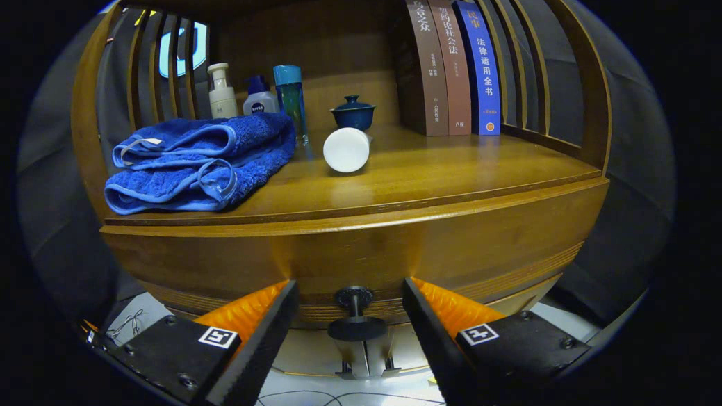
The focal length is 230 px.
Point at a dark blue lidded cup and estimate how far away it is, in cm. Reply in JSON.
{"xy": [353, 113], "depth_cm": 32.2}
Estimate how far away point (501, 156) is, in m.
0.19
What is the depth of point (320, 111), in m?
0.43
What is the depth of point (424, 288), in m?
0.12
